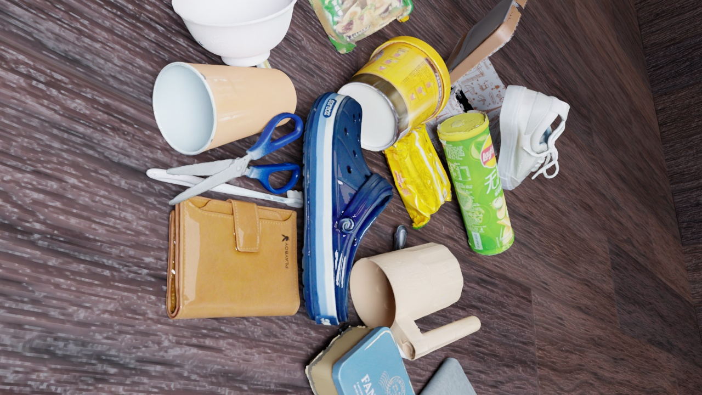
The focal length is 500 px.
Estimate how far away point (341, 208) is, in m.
0.476
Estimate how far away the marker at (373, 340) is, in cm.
58.8
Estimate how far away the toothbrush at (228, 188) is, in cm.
48.8
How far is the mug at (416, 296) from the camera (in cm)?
56.4
